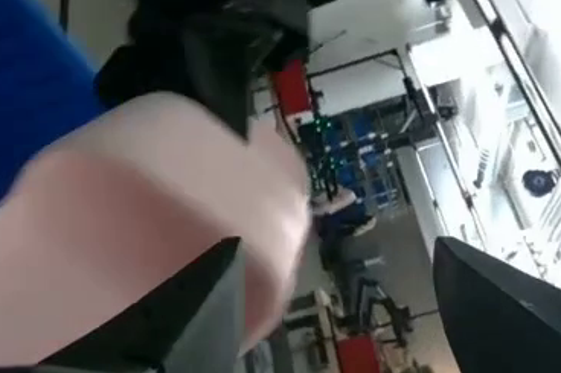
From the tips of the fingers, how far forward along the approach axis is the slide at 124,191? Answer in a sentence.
Moving straight along its axis, the tool tip reaches the level of the slide at 124,191 after 6.3 centimeters.
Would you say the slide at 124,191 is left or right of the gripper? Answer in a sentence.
Relative to my fingers, the slide at 124,191 is on my left.
